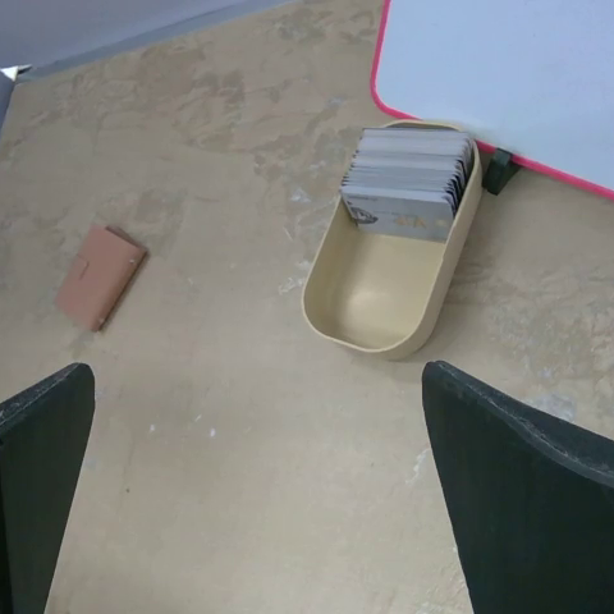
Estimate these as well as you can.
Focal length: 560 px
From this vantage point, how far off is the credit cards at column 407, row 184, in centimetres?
The depth is 41.2 cm.
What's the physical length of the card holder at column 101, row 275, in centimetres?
Roughly 11.2 cm at its longest.
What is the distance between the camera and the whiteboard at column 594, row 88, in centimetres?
Roughly 35.5 cm from the viewpoint.
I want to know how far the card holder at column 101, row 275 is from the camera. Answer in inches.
Close to 23.8 in.
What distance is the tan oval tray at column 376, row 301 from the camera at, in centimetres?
Looks like 46.0 cm.
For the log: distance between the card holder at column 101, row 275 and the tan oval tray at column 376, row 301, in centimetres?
~30.7 cm
